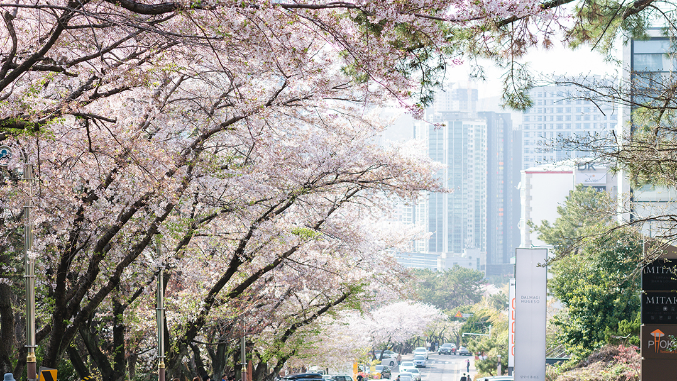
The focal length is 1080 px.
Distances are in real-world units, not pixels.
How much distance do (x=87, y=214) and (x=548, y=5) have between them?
13.1 metres

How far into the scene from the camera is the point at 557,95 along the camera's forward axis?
677 inches

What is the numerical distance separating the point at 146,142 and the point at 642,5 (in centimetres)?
923

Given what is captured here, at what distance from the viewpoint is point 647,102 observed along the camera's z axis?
662 inches

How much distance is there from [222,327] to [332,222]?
11.8 metres

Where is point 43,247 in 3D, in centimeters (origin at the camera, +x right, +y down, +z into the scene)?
(-653, 127, 2356)

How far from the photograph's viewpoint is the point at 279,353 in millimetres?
55661

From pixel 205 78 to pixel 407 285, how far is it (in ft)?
109

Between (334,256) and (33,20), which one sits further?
(334,256)

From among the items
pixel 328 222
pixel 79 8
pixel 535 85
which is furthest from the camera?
pixel 328 222

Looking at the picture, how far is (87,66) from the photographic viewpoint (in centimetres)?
1734

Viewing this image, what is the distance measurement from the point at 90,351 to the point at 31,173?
12.2 meters

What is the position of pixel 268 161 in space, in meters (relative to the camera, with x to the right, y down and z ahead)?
(-1.83, -0.76, 28.26)

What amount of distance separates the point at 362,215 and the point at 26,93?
87.3 ft

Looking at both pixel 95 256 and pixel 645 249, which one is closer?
pixel 645 249

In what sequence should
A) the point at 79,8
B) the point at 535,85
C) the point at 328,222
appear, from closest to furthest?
the point at 79,8 < the point at 535,85 < the point at 328,222

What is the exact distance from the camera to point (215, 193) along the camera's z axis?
1132 inches

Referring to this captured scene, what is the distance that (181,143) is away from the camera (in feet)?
81.8

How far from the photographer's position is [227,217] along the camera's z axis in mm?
32102

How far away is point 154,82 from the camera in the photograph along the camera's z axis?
58.8 ft

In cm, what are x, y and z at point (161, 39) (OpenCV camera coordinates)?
(-247, -210, 1490)

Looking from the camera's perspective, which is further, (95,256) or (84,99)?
(95,256)

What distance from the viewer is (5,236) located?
76.6 feet
